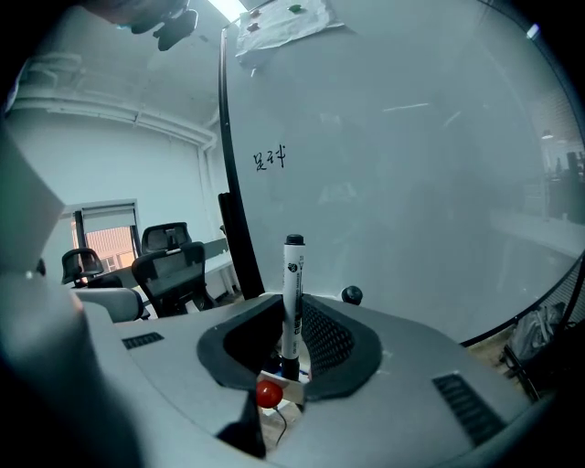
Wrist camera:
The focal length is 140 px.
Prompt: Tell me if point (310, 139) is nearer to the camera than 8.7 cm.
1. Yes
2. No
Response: 2

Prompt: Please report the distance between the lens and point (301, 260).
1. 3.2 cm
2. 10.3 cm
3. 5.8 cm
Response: 2

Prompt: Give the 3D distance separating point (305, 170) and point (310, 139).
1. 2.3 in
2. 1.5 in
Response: 2

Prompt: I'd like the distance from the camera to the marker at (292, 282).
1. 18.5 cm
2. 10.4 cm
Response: 2

